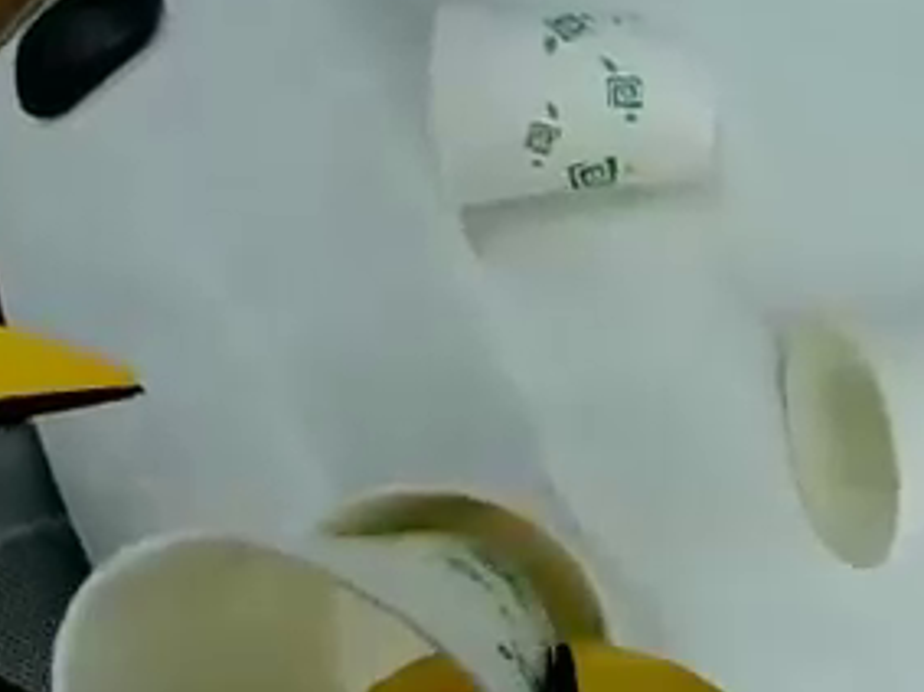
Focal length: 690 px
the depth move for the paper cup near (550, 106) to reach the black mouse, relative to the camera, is farther
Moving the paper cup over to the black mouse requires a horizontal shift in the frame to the left.
